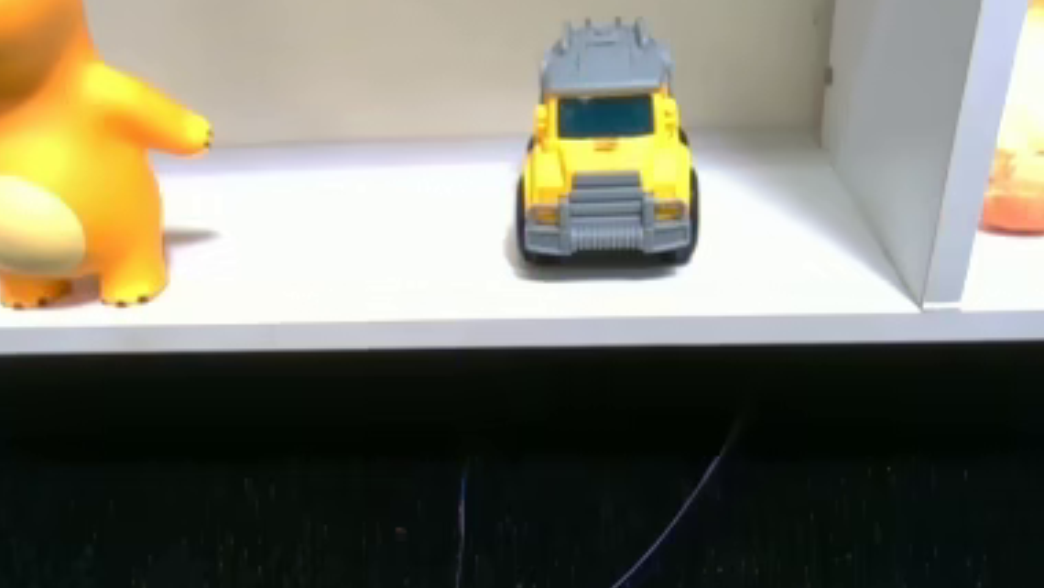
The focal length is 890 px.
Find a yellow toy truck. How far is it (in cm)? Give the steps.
Pixel: (608, 185)
Opposite edges: (607, 252), (612, 24)
Size in pixels = √((612 - 607)² + (252 - 24)²) = 228 px
True size ≈ 8.4 cm
Distance = focal length × true size / size in pixels = 890 × 8.4 / 228 = 32.8 cm
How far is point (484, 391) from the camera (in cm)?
44.2
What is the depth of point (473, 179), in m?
0.424
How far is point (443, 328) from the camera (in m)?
0.312
